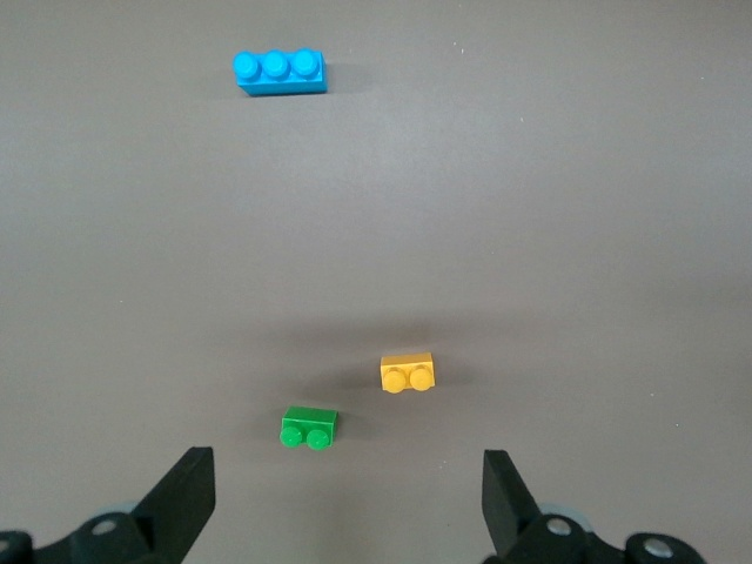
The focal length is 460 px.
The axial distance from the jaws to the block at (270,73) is three hundred thirty-five millimetres.
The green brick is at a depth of five hundred thirty-one millimetres.
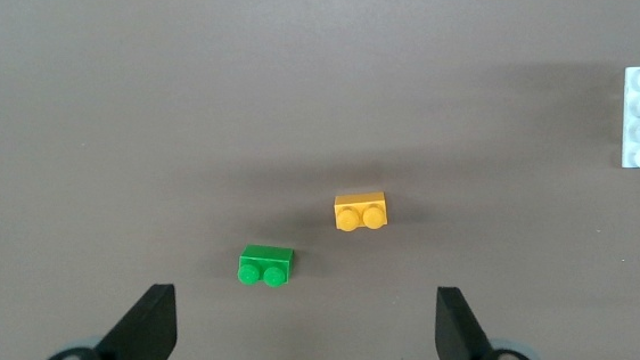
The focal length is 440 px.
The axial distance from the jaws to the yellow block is three hundred sixty-six millimetres.
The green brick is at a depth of five hundred thirty-two millimetres.
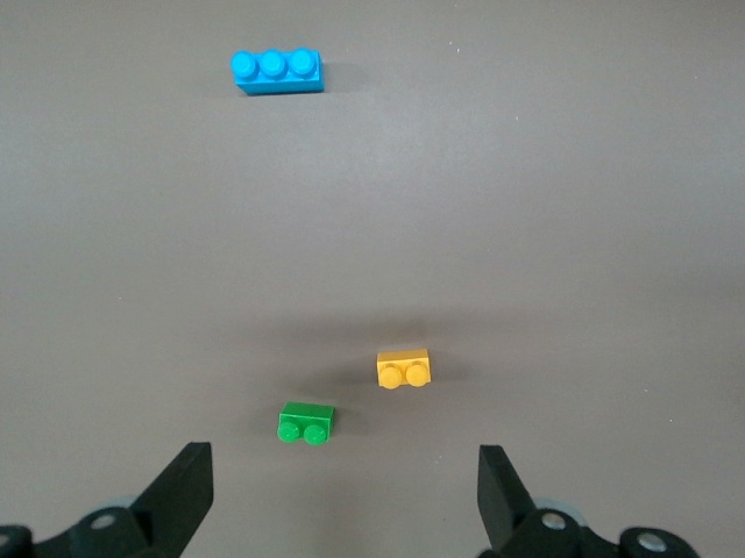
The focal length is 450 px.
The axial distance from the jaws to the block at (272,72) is three hundred thirty-four millimetres.
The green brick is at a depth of five hundred thirty millimetres.
